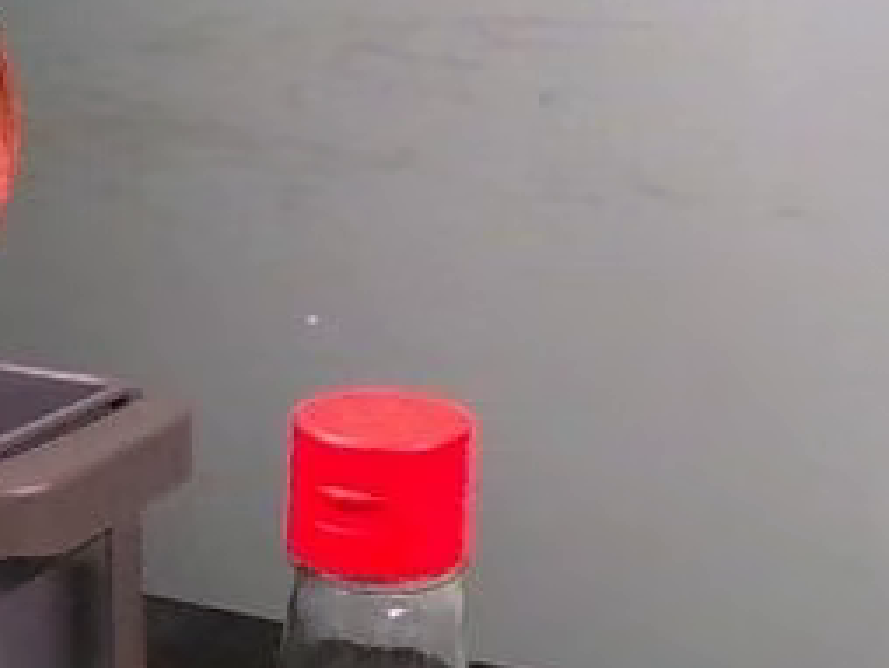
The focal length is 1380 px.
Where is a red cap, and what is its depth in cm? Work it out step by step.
Location: (383, 459)
Edges: (293, 482), (471, 490)
Apparent size = sqrt((471 - 293)**2 + (490 - 482)**2) = 178 px
True size ~ 2.7 cm
Depth = focal length * true size / apparent size = 1380 * 2.7 / 178 = 20.9 cm
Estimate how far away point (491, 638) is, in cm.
84.2
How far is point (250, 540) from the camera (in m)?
0.884
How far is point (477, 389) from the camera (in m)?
0.803
